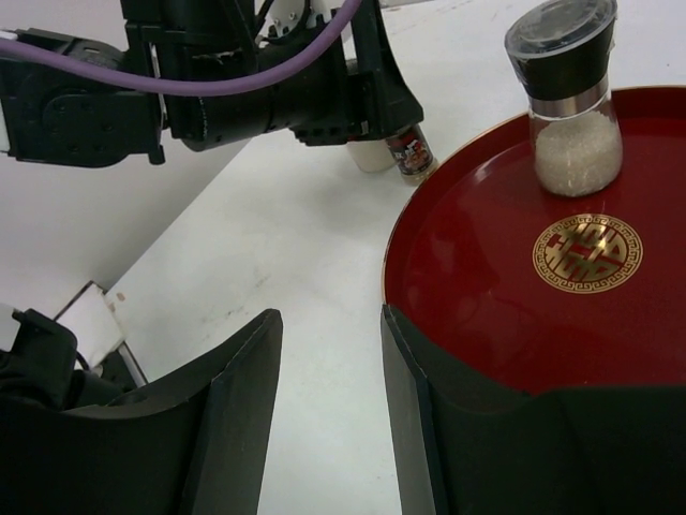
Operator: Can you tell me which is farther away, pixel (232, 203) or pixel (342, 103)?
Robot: Pixel (232, 203)
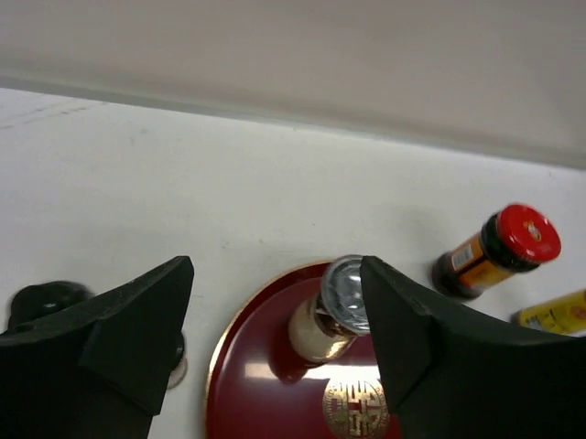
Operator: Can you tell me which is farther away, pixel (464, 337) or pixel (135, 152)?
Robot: Pixel (135, 152)
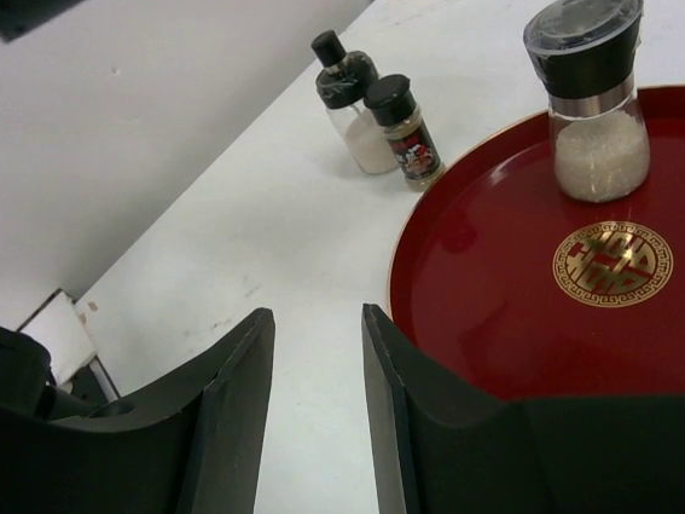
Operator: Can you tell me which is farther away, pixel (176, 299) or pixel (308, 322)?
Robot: Pixel (176, 299)
